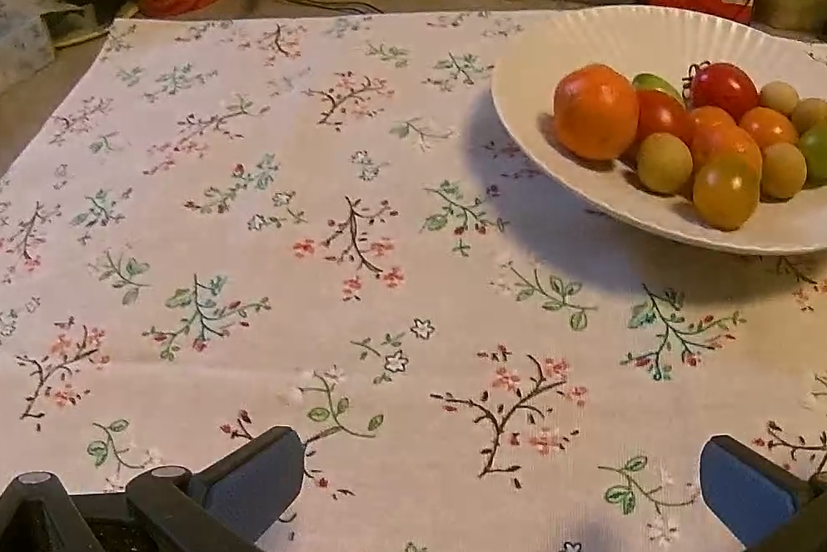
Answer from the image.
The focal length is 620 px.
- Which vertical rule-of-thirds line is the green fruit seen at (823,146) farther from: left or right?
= left
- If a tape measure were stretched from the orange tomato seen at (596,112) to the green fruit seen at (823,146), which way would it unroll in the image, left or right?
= right
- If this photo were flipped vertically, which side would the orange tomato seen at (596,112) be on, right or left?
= right
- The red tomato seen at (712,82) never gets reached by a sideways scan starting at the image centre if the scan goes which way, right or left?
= left
